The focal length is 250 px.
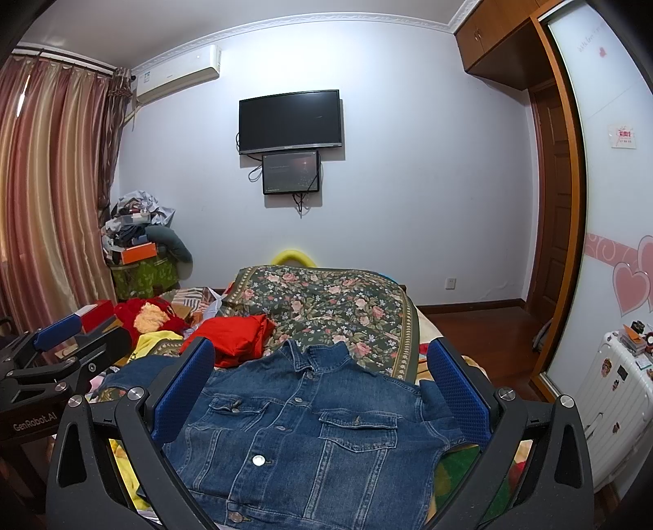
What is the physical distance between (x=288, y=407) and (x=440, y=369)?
1.247 feet

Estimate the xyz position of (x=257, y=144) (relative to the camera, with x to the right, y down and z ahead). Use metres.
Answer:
(-0.420, -0.866, 1.543)

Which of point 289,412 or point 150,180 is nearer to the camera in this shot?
point 289,412

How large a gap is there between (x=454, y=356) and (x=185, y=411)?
113mm

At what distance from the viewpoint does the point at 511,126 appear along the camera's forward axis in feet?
4.547

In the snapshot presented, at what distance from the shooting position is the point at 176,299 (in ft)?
4.080

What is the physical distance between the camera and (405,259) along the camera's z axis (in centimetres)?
179.1

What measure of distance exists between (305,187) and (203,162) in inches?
33.45

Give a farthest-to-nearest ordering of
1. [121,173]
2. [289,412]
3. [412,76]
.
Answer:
[121,173] → [412,76] → [289,412]

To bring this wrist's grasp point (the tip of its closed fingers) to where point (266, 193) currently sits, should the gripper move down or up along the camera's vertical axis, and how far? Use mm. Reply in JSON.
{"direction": "up", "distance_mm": 568}

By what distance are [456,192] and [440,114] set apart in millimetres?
614

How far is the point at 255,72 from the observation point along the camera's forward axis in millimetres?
1424

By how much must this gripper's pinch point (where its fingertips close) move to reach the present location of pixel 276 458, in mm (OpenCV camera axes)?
(-54, 202, 121)

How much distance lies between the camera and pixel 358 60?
1364 millimetres

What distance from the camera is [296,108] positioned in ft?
4.769

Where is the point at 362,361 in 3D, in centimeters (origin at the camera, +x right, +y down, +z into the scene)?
(10.8, 22.4, 58.7)

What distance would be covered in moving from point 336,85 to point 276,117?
1.648ft

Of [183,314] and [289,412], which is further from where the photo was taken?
[183,314]

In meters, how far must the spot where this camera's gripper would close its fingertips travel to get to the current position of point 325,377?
0.450

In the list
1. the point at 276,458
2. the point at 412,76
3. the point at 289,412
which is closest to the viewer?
the point at 276,458

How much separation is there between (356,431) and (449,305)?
184.6 cm

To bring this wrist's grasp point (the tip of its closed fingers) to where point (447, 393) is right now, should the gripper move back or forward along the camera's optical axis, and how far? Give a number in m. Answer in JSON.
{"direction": "back", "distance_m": 0.039}

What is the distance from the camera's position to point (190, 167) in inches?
65.79

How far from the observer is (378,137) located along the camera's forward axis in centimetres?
154.4

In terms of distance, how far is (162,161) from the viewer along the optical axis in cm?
165.9

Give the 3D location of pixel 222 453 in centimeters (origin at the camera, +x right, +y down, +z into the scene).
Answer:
(-13.3, 25.1, 25.9)
